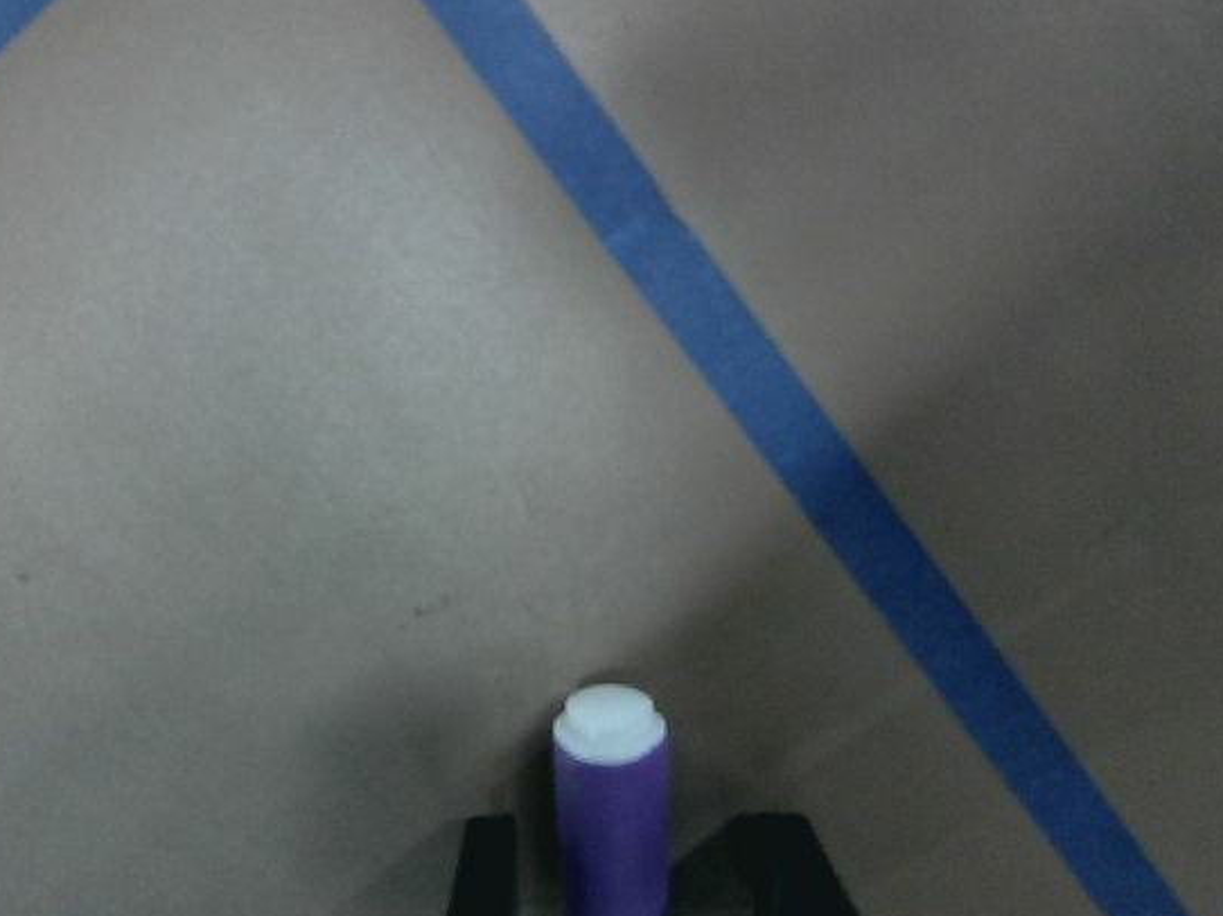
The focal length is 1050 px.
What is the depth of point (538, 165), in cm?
13.4
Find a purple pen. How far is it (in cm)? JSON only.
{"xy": [610, 734], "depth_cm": 14.1}
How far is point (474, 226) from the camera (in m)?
0.137
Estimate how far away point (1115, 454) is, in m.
0.140
